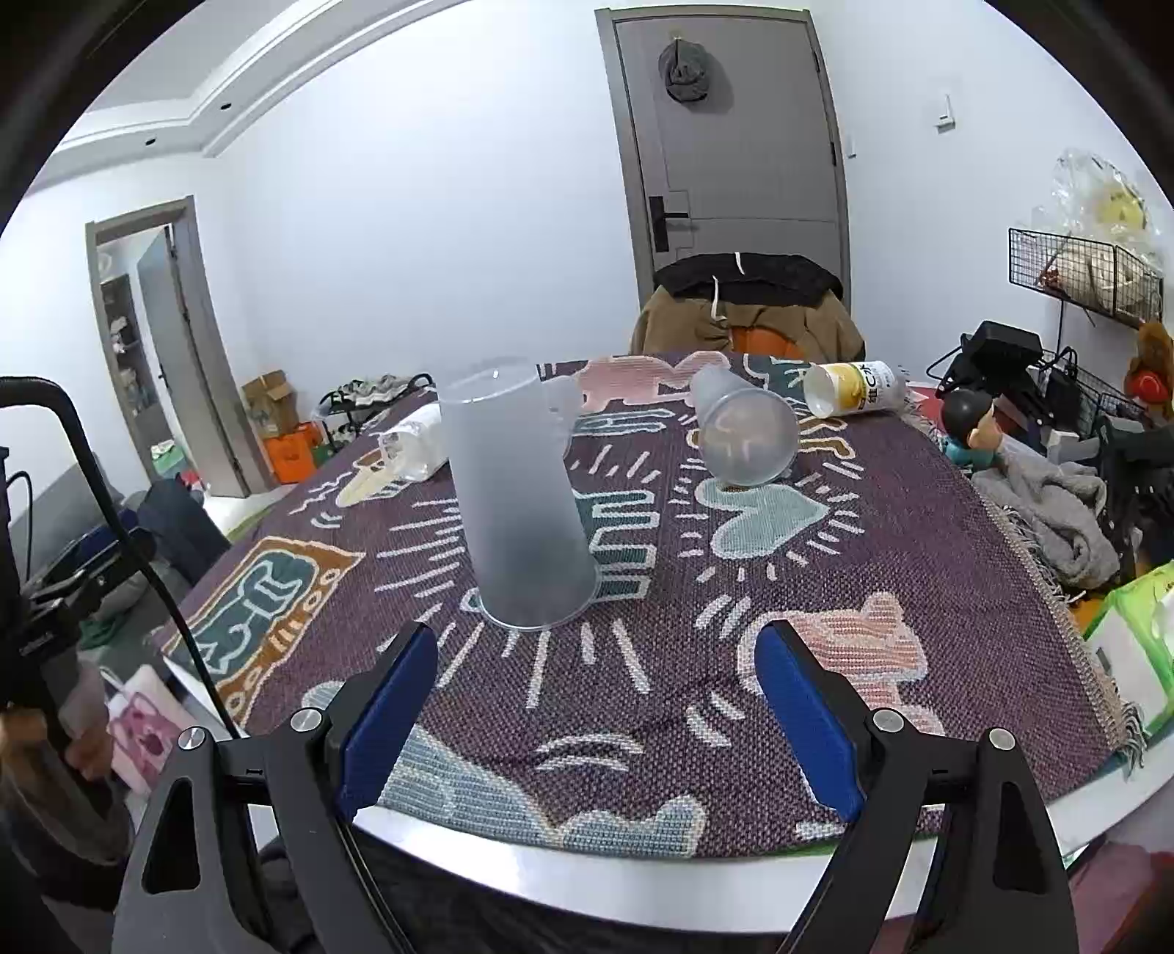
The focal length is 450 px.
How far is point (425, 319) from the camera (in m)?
1.895
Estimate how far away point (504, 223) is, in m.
1.611
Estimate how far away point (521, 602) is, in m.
0.268
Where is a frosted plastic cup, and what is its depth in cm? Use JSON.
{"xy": [536, 571], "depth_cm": 26.1}
